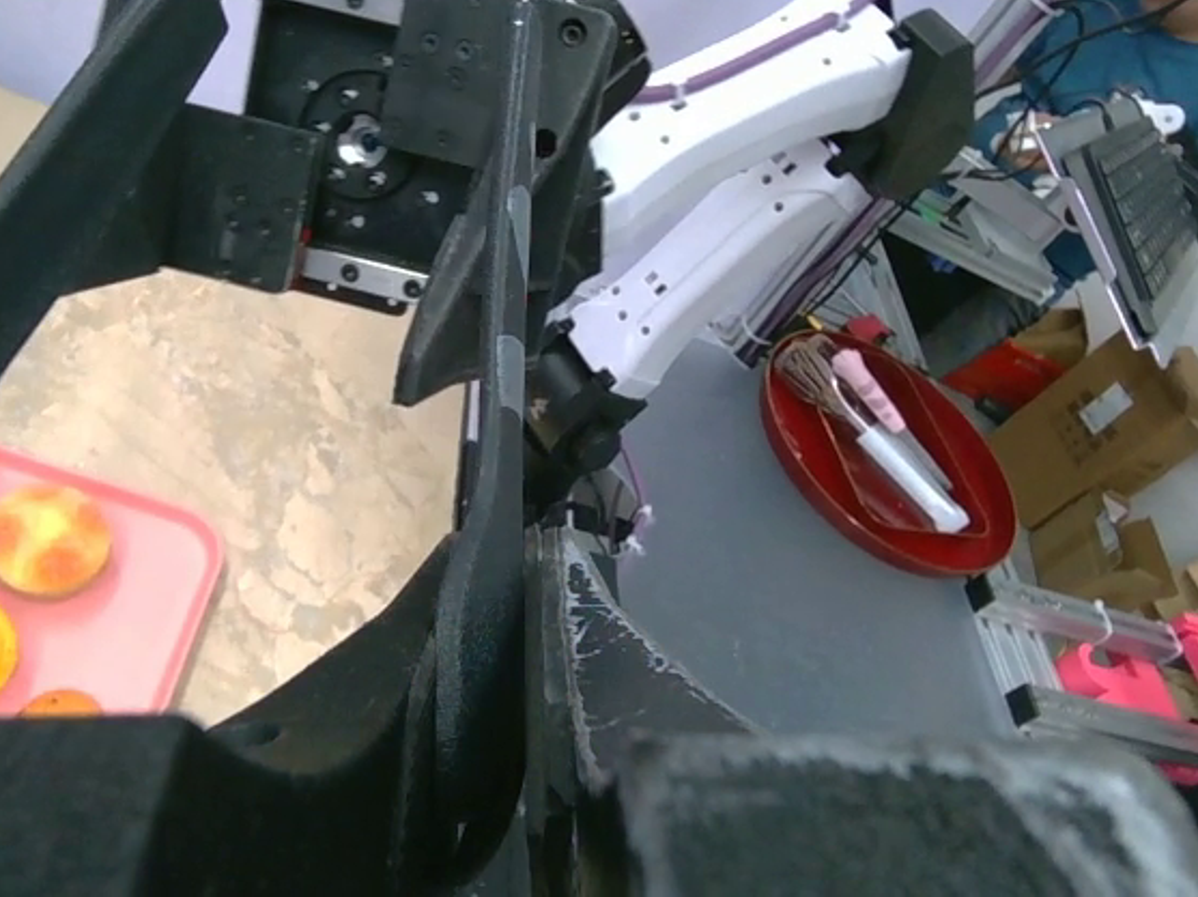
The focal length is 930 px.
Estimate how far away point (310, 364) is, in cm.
69.9
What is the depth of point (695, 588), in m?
0.72
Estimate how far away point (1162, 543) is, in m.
2.27
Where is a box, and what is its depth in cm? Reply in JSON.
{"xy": [1128, 414], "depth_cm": 232.6}
